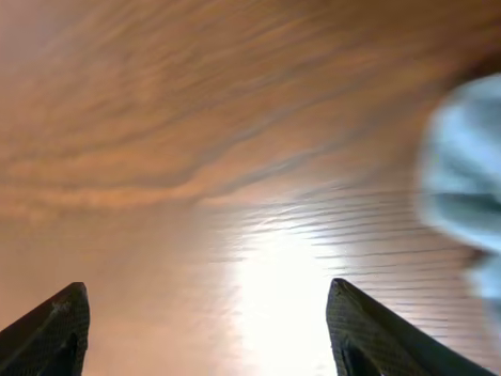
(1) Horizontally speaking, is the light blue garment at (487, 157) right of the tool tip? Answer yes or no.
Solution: yes
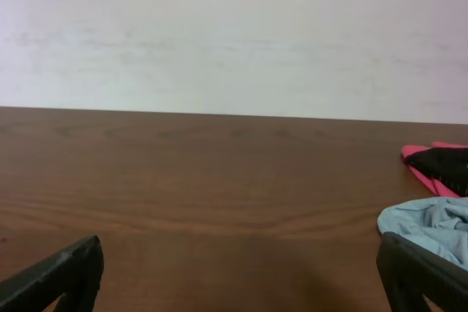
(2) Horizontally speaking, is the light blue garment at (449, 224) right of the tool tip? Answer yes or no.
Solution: yes
